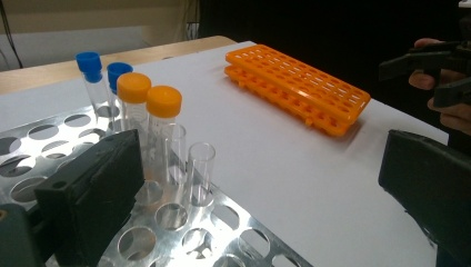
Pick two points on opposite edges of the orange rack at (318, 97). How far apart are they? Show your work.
Real size ≈ 23.8 cm
Edge pixels: (225, 56), (356, 117)
Size in the image = sqrt((356 - 225)^2 + (117 - 56)^2) = 145 px
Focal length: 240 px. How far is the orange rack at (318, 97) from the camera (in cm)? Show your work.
Distance = focal length * real size / size in the image = 240 * 23.8 / 145 = 39.4 cm
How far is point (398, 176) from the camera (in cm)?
8.4
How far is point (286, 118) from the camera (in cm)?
39.5
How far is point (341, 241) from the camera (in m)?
0.241
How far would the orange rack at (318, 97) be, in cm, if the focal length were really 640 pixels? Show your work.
Distance = focal length * real size / size in the image = 640 * 23.8 / 145 = 105.0 cm
